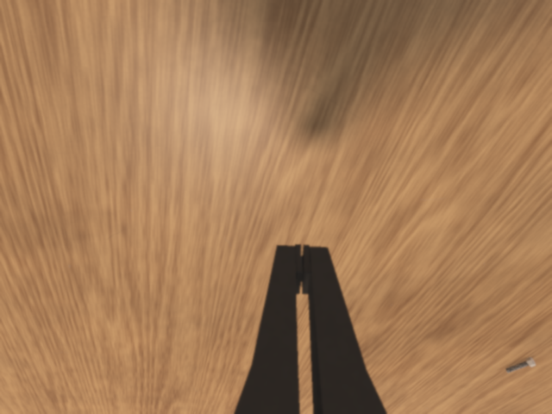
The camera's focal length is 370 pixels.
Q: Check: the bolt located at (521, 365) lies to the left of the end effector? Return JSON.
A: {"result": false}
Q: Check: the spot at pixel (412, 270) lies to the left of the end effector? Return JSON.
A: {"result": false}
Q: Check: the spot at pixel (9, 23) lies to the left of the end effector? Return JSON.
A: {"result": true}
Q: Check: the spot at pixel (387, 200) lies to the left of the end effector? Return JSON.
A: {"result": false}
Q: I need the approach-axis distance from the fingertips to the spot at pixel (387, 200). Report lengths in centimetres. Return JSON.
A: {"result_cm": 5.4}
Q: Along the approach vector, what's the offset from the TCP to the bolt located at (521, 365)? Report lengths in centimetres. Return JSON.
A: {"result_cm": 6.7}
